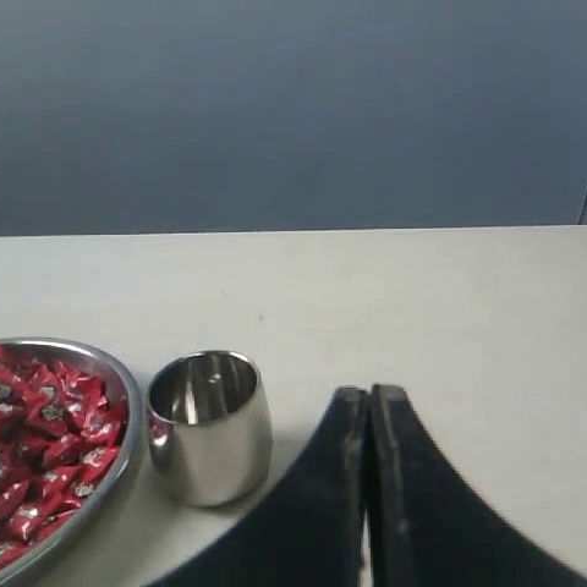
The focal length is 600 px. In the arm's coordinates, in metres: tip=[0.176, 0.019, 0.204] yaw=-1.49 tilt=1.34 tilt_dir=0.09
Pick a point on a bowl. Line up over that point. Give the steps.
Bowl: pixel (84, 357)
Spot straight below the gripper: below the picture
Gap right in the picture ≈ -0.213 m
Gap up in the picture ≈ 0.258 m
Picture right, in the arm's axes = (cos(yaw), sin(yaw)) = (cos(-1.49), sin(-1.49)) = (0.081, -0.997)
Picture up, in the arm's axes = (-sin(yaw), cos(yaw)) = (0.997, 0.081)
Move = gap right · picture right + gap up · picture up = -0.213 · (0.081, -0.997) + 0.258 · (0.997, 0.081) = (0.240, 0.233) m
Goal = tip + move = (0.176, 0.019) + (0.240, 0.233) = (0.416, 0.252) m
Length of the move = √(0.240² + 0.233²) = 0.334 m
Lined up before moving (within 0.02 m)? 0.334 ≥ 0.02, so no
